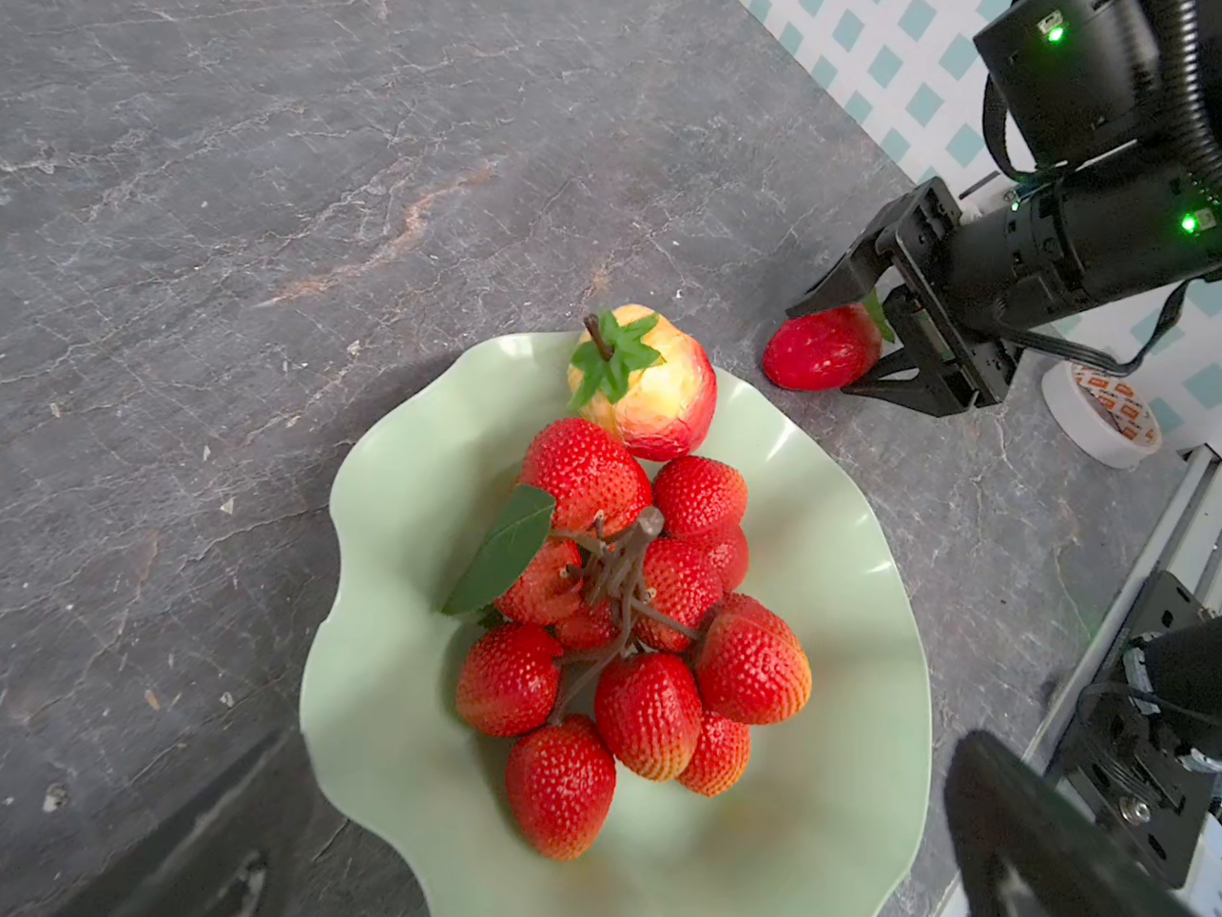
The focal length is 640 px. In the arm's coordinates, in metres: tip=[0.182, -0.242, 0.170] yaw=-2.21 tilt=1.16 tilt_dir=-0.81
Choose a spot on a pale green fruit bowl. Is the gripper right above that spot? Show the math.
Pale green fruit bowl: pixel (719, 895)
Where the gripper would land: (475, 853)
Gap right in the image ≈ 0.088 m
Gap up in the image ≈ -0.007 m
Image right, in the arm's axes = (cos(yaw), sin(yaw)) = (cos(-2.21), sin(-2.21)) = (-0.597, -0.803)
Image up, in the arm's axes = (-sin(yaw), cos(yaw)) = (0.803, -0.597)
Move = gap right × image right + gap up × image up = 0.088 × (-0.597, -0.803) + (-0.007) × (0.803, -0.597) = (-0.058, -0.066) m
New position = tip + move = (0.182, -0.242) + (-0.058, -0.066) = (0.124, -0.308) m
Distance to move = √((-0.058)² + (-0.066)²) = 0.088 m
Lined up (within 0.02 m)? 0.088 ≥ 0.02, so no
